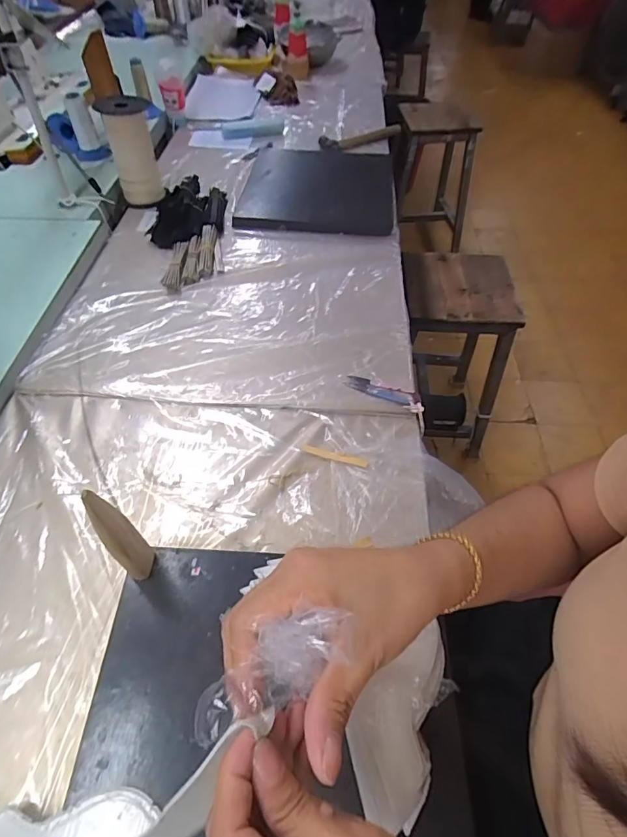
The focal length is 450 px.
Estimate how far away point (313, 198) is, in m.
0.91
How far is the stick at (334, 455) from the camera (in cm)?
53.7
